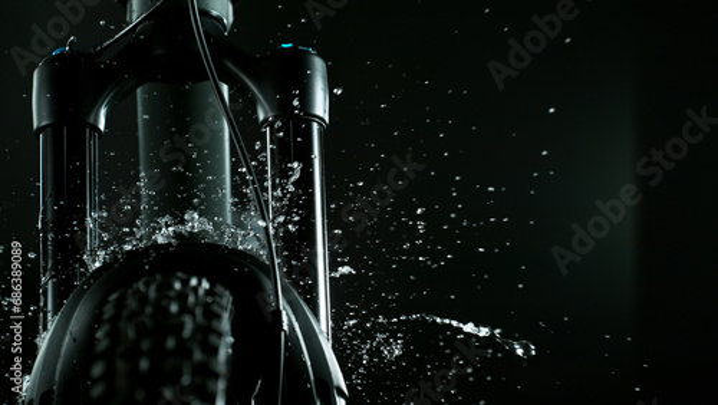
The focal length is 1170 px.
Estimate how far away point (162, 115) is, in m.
0.71
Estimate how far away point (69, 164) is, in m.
0.69
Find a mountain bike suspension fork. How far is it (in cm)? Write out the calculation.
Location: (299, 171)
Edge pixels: (290, 45), (328, 335)
Apparent span = √((328 - 290)² + (335 - 45)²) = 292 px
True span ≈ 17.3 cm
Depth = focal length · true span / apparent span = 1170 · 17.3 / 292 = 69.3 cm
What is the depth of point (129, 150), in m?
1.02
